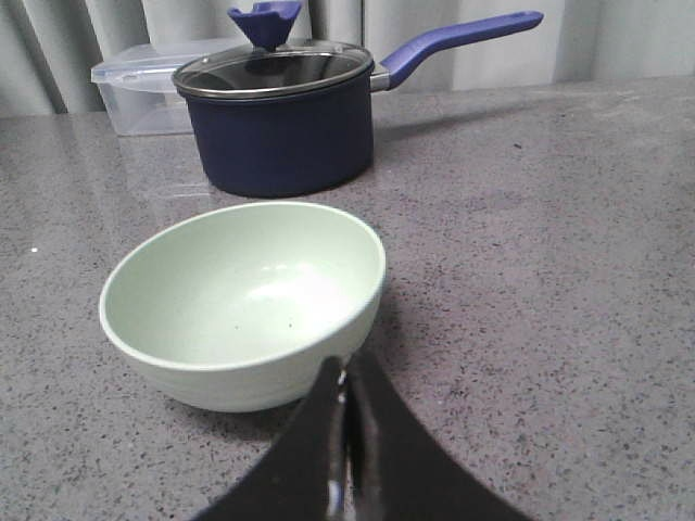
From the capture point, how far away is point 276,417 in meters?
0.260

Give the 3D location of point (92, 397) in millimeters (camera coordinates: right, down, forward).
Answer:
(-128, 77, 276)

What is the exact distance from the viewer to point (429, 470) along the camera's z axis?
7.0cm

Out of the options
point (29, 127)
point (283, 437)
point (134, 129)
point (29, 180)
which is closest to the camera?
point (283, 437)

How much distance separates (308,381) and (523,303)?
0.441ft

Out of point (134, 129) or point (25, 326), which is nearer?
point (25, 326)

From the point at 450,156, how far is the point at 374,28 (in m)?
0.312

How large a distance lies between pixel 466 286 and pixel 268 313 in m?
0.114

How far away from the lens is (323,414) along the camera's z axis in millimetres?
87

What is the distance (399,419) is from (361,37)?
2.199 feet

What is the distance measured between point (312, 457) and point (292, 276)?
246mm

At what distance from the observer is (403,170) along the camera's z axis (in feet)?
1.377

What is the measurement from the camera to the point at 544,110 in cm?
58.2

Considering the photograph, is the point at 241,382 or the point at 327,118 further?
the point at 327,118

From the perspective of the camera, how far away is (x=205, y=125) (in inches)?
16.99

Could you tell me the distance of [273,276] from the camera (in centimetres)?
32.0

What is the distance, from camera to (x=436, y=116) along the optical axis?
591 mm

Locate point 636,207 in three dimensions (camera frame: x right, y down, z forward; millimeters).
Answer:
(195, -27, 360)

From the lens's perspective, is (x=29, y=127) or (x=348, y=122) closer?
(x=348, y=122)

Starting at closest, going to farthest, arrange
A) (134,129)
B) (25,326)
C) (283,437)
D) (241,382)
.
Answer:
(283,437) < (241,382) < (25,326) < (134,129)

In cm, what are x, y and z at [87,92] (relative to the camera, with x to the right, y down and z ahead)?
(-35.2, -21.3, 74.0)

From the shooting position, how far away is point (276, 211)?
312 millimetres

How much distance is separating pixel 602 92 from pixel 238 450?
57.1 centimetres
